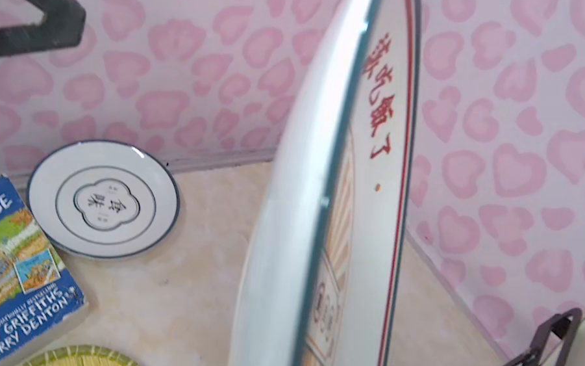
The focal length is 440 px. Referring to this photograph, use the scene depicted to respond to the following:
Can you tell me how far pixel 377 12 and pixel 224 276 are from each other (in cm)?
52.6

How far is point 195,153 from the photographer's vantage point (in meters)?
0.78

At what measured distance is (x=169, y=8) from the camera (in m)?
0.56

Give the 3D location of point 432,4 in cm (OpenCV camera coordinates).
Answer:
(21.9, -27.2, 74.0)

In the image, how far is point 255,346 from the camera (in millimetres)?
69

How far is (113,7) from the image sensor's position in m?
0.52

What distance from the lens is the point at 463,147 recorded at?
72.9 cm

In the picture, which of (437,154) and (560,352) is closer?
(560,352)

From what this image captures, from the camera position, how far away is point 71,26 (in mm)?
157

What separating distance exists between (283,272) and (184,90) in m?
0.65

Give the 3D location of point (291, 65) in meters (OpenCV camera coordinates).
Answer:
(-0.006, -0.193, 0.761)

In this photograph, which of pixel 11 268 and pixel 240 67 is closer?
pixel 11 268

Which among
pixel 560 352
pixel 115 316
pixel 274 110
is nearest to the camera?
pixel 560 352

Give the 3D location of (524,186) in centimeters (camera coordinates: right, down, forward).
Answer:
(31.6, 0.2, 67.2)

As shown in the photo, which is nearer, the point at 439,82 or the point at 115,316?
the point at 115,316

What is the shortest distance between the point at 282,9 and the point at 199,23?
13.7cm

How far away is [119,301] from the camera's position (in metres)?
0.50

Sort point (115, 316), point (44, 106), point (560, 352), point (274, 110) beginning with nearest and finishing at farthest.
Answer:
point (560, 352)
point (115, 316)
point (44, 106)
point (274, 110)

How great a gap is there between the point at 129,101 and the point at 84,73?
0.08m

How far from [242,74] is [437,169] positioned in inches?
13.98

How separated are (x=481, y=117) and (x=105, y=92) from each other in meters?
0.56

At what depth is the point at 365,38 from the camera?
83mm

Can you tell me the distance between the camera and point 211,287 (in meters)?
0.56
